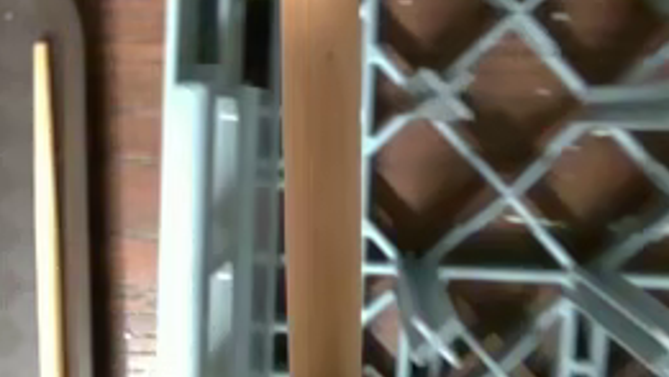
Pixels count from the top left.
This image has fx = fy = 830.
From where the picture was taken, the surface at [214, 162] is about 0.184 m away.
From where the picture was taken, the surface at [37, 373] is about 0.278 m away.
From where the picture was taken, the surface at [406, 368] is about 0.259 m away.
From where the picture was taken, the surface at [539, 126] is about 0.262 m away.
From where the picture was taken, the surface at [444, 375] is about 0.262 m away.
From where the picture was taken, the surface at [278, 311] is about 0.261 m away.
